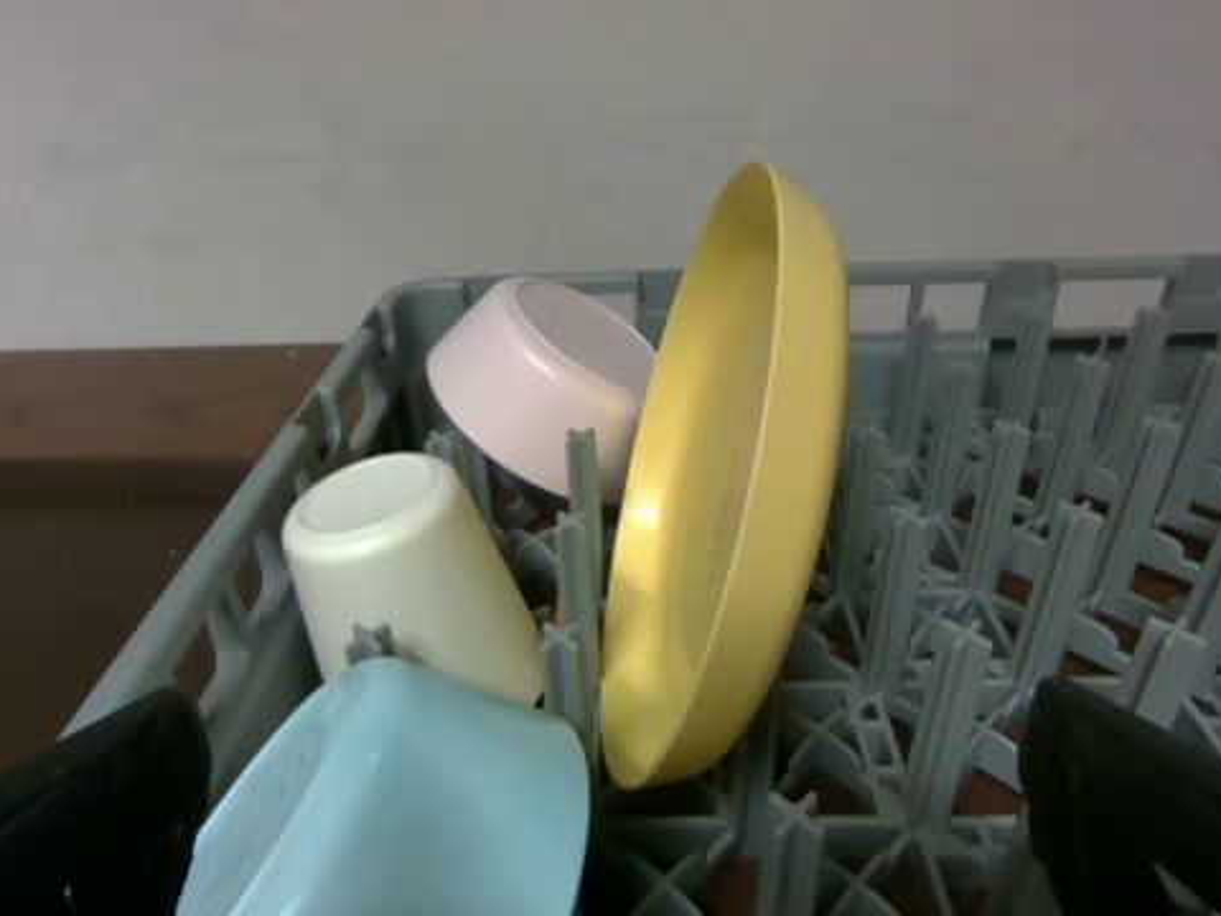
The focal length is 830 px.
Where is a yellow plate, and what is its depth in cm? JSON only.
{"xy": [716, 660], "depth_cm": 17.1}
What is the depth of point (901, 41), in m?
0.51
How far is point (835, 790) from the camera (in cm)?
26.5
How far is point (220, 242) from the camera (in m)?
0.60
